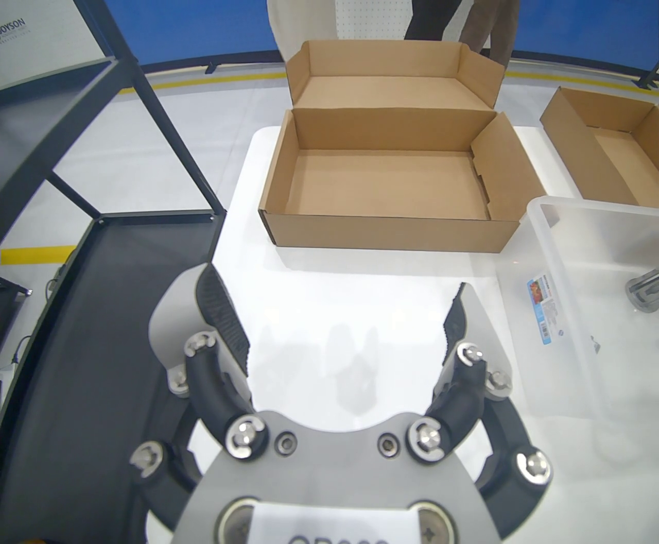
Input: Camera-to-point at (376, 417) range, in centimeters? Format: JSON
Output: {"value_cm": 23.0}
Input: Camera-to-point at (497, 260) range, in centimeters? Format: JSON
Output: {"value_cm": 29.5}
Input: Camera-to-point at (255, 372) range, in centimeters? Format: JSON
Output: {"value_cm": 25.2}
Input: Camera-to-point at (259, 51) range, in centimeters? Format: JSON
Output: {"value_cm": 172.8}
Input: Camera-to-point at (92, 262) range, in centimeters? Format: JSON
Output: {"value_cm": 58.2}
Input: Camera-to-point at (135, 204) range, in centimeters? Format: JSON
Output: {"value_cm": 120.5}
